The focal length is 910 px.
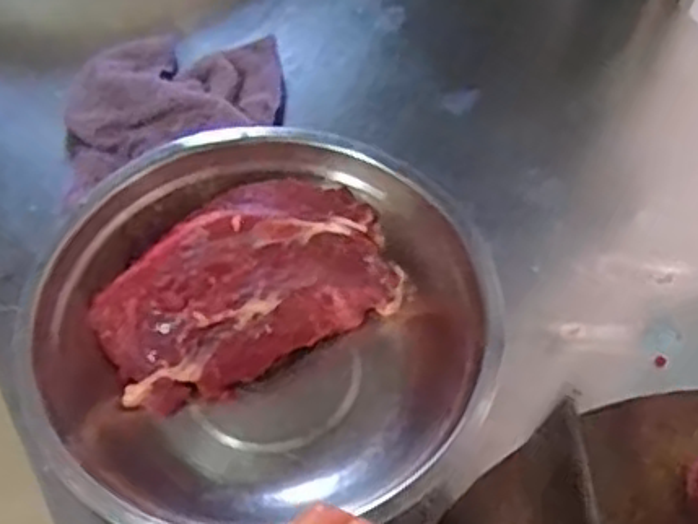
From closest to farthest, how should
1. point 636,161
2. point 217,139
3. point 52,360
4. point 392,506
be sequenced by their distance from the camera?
point 392,506 → point 52,360 → point 217,139 → point 636,161

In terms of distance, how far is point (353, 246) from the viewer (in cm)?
57.7

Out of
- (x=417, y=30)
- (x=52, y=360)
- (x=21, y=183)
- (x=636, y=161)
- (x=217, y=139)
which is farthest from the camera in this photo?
(x=636, y=161)

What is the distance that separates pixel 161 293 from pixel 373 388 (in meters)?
0.14

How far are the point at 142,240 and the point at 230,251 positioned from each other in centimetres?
6.8

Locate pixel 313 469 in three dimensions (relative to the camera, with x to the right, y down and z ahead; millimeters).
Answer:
(-21, 121, 533)

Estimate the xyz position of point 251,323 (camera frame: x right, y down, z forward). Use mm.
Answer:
(-58, 36, 542)

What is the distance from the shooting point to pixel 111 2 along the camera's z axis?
776mm

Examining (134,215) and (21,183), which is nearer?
(134,215)

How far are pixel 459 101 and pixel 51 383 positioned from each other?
1.211ft

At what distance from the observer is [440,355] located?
1.789 feet

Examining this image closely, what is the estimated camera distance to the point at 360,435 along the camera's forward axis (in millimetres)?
543

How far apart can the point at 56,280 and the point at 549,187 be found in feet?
1.15

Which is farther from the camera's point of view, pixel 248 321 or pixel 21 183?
pixel 21 183

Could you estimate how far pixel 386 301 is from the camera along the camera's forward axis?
22.64 inches

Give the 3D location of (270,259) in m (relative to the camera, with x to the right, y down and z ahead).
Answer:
(-0.047, -0.001, 0.556)

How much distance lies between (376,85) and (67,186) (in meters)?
0.24

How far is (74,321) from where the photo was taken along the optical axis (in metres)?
0.54

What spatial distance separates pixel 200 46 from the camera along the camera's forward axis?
0.72 m

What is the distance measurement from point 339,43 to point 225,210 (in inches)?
9.35

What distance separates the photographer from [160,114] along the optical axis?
0.64 metres

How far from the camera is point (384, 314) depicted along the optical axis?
0.59 metres

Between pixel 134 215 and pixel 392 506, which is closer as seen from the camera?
pixel 392 506
